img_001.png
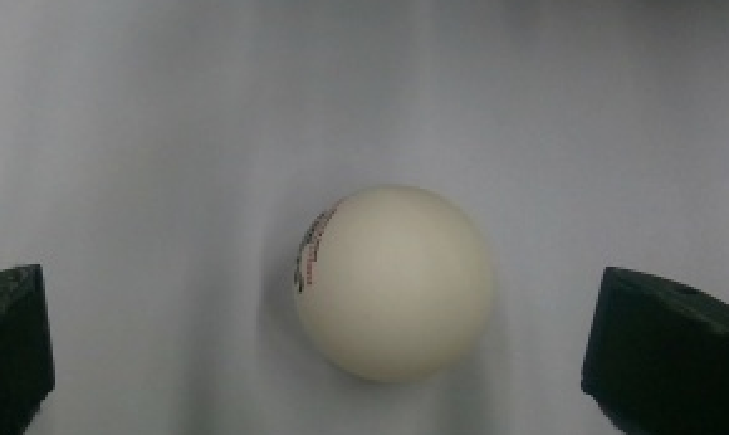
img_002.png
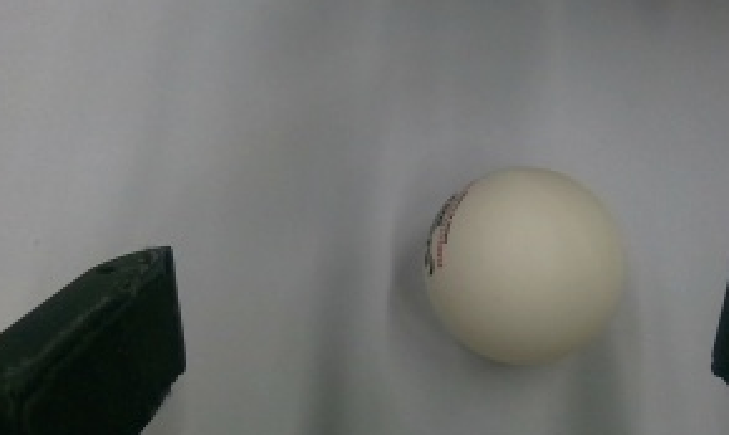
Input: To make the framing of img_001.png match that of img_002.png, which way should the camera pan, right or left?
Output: Left
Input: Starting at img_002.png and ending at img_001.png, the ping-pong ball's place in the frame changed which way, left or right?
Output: Left
